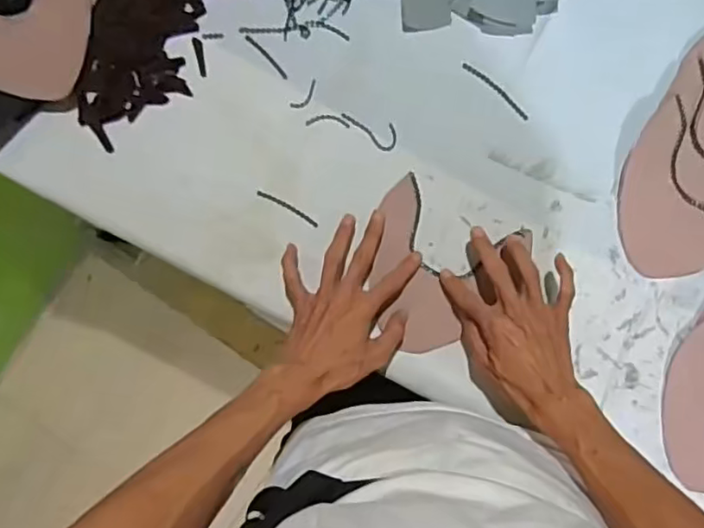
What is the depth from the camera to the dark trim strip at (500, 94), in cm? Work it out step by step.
Edge pixels: (463, 62), (528, 118)
Real size across the line of sight: about 9.0 cm
Apparent size = sqrt((528 - 463)^2 + (118 - 62)^2) = 86 px
Focal length: about 610 px
Distance from the camera = focal length * real size / apparent size = 610 * 9.0 / 86 = 63.8 cm
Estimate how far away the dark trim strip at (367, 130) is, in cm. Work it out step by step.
Edge pixels: (342, 119), (396, 131)
Real size across the line of sight: about 5.7 cm
Apparent size = sqrt((396 - 342)^2 + (131 - 119)^2) = 55 px
Distance from the camera = focal length * real size / apparent size = 610 * 5.7 / 55 = 63.2 cm
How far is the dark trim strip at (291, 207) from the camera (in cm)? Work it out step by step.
Edge pixels: (257, 191), (318, 225)
Real size across the line of sight: about 7.3 cm
Apparent size = sqrt((318 - 257)^2 + (225 - 191)^2) = 70 px
Distance from the camera = focal length * real size / apparent size = 610 * 7.3 / 70 = 63.6 cm
